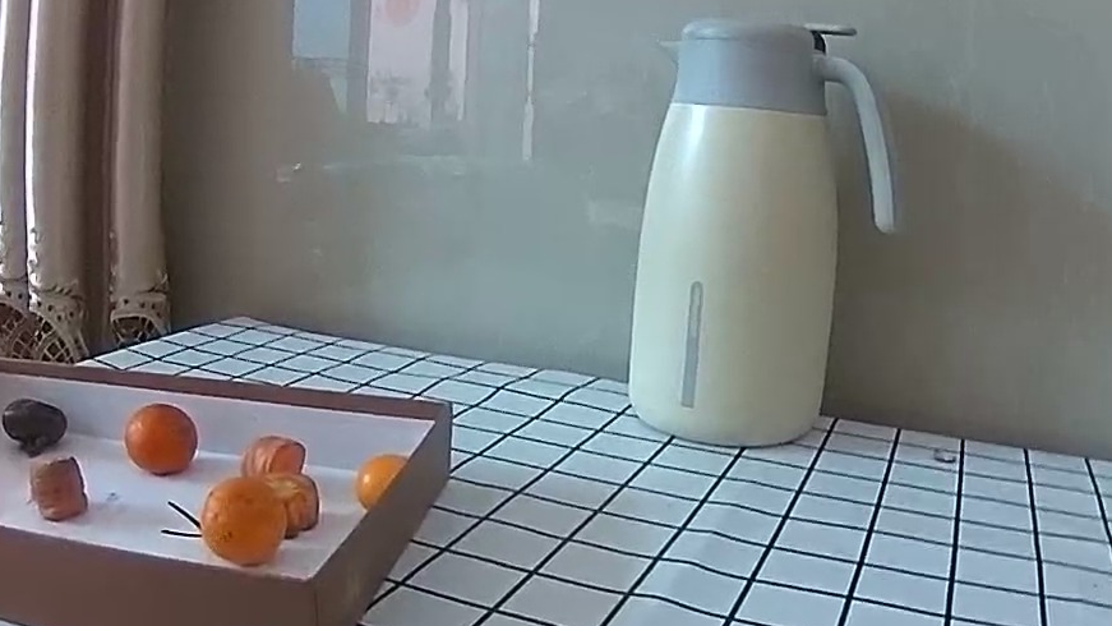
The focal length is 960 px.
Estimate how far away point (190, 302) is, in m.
0.94
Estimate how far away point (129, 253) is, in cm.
85.4
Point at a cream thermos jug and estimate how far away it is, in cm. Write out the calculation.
Position in the image: (732, 239)
Edge pixels: (736, 447), (796, 25)
Size in pixels = sqrt((796 - 736)^2 + (447 - 25)^2) = 426 px
Real size ≈ 27.5 cm
Depth = focal length * real size / size in pixels = 960 * 27.5 / 426 = 62.0 cm
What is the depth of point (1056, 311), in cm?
63.4
